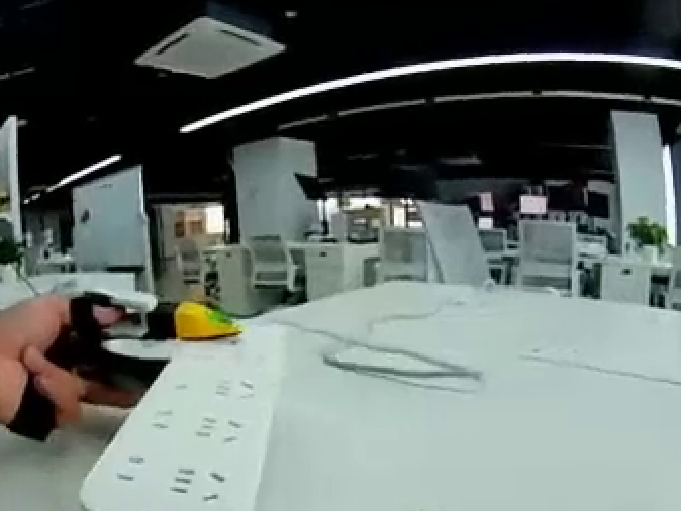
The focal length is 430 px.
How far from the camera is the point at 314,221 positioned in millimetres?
6821

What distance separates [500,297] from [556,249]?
2219mm

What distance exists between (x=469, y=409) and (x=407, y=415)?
2.47 inches

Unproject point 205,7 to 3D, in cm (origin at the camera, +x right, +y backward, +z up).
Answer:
(-81.4, -257.6, 182.3)

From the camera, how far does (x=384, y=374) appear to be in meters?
0.452

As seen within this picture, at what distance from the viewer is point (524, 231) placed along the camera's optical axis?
9.665 feet

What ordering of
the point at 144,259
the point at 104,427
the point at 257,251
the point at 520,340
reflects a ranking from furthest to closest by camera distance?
the point at 257,251, the point at 144,259, the point at 520,340, the point at 104,427

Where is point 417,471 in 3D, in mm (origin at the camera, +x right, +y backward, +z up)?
(56, -250, -136)

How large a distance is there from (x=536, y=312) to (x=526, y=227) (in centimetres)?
235.4

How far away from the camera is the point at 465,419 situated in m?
0.333

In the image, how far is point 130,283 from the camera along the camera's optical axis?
1.886 m

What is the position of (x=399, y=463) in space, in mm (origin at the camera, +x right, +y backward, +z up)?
(45, -262, -136)

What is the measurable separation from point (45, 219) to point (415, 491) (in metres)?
6.328

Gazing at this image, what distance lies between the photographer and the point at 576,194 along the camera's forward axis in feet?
17.810

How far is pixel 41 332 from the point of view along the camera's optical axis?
241 mm

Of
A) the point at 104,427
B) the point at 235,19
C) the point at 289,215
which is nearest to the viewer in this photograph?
the point at 104,427

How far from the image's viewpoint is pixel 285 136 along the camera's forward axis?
6485 mm

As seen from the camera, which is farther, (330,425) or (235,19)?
(235,19)

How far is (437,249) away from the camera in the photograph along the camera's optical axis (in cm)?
142.5

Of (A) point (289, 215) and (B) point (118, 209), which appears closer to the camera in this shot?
(B) point (118, 209)

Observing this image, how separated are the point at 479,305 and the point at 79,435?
0.774m

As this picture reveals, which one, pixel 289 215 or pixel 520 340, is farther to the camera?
pixel 289 215

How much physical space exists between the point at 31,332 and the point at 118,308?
68 mm
